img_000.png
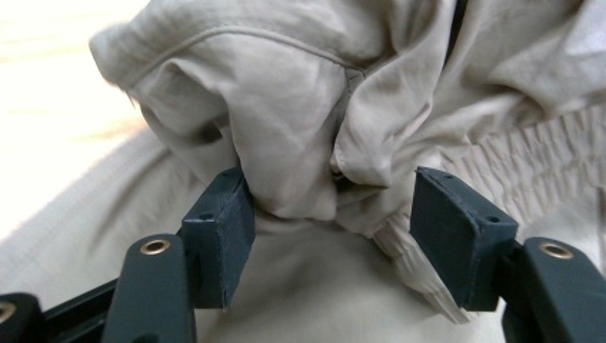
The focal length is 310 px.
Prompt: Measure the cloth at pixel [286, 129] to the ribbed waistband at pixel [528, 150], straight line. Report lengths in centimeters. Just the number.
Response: 11.8

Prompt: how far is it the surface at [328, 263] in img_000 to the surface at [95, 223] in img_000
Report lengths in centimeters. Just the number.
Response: 10.6

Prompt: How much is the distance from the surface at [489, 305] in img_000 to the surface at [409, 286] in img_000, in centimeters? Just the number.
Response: 5.6

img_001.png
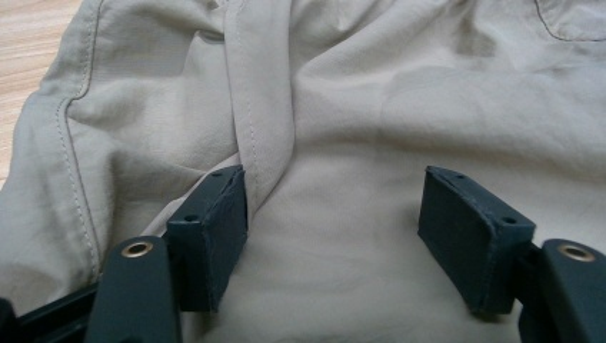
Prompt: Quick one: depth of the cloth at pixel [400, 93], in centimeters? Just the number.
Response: 13.3

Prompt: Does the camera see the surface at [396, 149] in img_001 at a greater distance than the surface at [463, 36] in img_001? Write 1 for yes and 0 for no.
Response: 0

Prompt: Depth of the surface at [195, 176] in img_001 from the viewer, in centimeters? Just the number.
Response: 10.8

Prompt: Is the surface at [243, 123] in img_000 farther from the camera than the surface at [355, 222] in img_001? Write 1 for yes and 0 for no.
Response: 0

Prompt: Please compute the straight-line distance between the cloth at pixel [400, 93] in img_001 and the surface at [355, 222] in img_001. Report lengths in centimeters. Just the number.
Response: 6.3

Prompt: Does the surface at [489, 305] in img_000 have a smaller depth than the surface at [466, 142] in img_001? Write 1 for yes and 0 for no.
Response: 1

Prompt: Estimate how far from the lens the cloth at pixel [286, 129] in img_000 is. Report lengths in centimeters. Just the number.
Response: 8.1

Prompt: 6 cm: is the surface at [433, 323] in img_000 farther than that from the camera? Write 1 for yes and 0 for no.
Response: 1

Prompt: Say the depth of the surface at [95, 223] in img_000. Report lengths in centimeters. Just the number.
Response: 13.7

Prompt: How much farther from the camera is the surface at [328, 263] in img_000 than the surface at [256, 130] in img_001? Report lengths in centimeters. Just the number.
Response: 2.6

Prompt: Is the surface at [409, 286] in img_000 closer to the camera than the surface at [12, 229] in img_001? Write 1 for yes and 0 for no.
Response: 0

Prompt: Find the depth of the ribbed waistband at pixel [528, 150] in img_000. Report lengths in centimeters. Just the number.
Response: 13.7

